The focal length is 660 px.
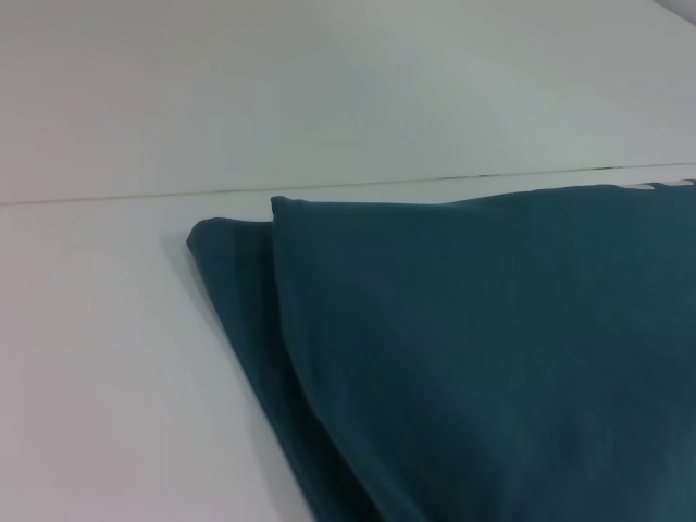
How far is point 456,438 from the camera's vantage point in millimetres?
250

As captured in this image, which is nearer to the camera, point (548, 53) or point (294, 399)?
point (294, 399)

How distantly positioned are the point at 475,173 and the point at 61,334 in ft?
0.898

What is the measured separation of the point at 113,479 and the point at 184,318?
75 millimetres

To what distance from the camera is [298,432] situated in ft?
0.793

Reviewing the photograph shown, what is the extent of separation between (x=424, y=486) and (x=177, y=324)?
0.115m

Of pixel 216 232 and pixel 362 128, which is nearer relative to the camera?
pixel 216 232

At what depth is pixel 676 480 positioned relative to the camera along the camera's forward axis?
267 millimetres

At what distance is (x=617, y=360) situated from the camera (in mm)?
313

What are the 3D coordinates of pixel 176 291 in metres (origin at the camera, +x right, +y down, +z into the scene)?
(-0.070, 0.011, 0.282)

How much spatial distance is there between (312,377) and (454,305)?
0.290 feet

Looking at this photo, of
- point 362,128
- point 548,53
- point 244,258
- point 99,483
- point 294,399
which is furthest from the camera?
point 548,53

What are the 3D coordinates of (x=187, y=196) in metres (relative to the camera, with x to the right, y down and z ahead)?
(-0.077, -0.035, 0.334)

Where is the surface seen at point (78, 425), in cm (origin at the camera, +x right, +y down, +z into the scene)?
(-8.8, 5.4, 22.4)

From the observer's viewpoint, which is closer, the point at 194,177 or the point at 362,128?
the point at 194,177

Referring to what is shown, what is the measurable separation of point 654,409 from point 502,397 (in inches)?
2.89

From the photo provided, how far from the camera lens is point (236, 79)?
443 mm

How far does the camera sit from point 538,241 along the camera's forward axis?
0.376m

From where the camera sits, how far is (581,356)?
0.308 metres

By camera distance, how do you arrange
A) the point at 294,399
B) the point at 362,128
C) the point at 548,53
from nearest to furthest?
the point at 294,399
the point at 362,128
the point at 548,53

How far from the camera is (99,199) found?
0.316 metres

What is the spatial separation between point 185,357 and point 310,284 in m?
0.064

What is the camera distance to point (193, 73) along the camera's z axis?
435mm
